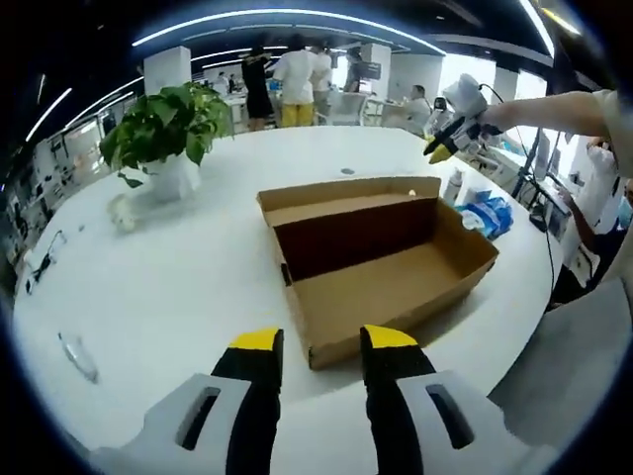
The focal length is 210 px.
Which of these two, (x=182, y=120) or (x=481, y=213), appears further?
(x=481, y=213)

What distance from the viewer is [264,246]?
13.50 inches

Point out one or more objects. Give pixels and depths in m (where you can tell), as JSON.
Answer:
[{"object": "shoe box", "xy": [386, 267], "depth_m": 0.321}, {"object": "white table", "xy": [178, 297], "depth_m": 0.251}, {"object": "potted plant", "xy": [163, 129]}]

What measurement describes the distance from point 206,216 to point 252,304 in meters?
0.248

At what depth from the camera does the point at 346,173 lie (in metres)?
0.567

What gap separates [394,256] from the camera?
0.338m

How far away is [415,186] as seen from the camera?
1.285 feet

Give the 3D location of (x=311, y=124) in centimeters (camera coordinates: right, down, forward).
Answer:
(-16.1, -138.1, 232.2)

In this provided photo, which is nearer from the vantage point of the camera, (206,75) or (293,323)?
(293,323)

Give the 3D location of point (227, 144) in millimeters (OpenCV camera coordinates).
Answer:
(-412, -390, 767)

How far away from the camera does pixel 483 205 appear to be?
0.427 metres

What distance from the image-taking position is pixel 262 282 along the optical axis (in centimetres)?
29.0

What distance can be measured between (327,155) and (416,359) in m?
0.675

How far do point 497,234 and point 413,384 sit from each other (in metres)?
0.541

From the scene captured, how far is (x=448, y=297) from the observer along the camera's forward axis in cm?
21.2

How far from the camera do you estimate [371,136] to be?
92.8cm

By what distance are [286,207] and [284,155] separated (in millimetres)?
341

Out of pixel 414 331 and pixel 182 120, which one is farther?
pixel 182 120
